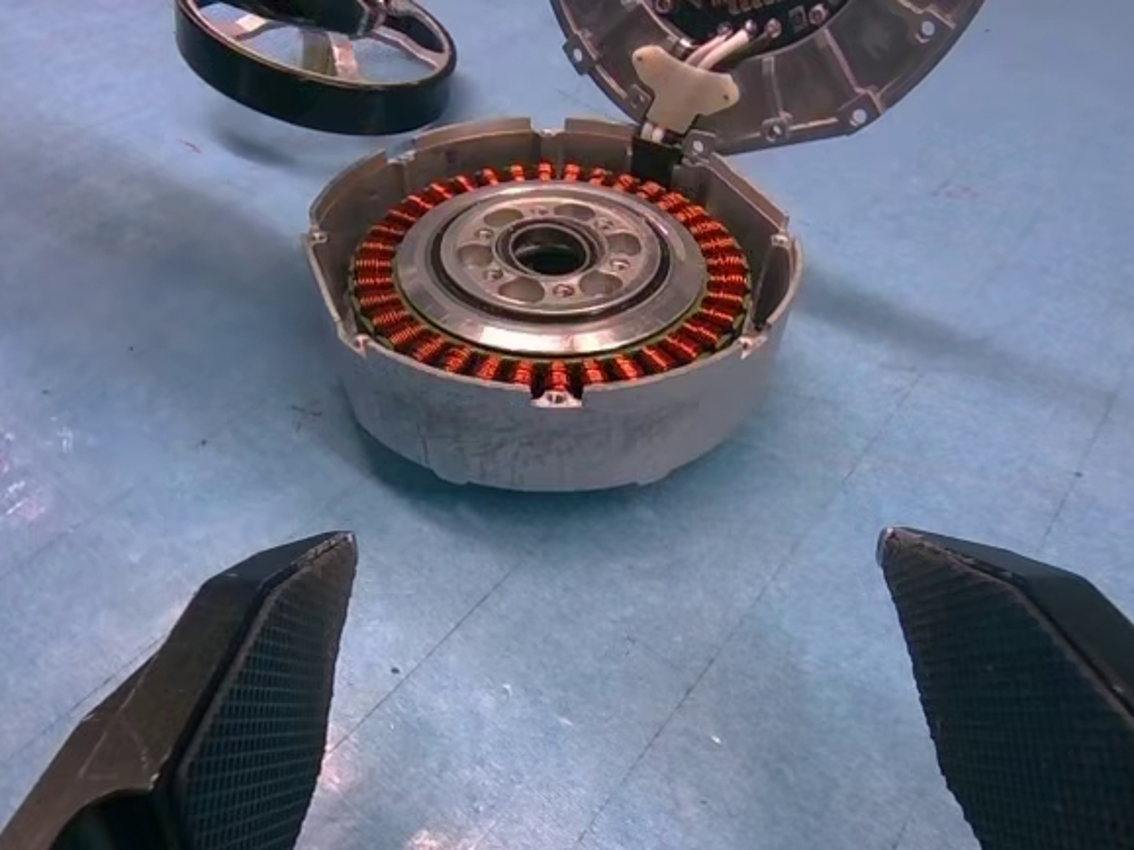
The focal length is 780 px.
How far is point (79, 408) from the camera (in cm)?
16.6
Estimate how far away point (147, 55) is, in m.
0.280
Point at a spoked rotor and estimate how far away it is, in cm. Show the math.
Position in the image: (316, 102)
Opposite edges: (189, 68), (455, 68)
Size in pixels = 455 - 189 = 266 px
Actual size ≈ 7.9 cm
Distance from the camera = focal length * actual size / size in pixels = 780 * 7.9 / 266 = 23.2 cm
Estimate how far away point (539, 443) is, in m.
0.128
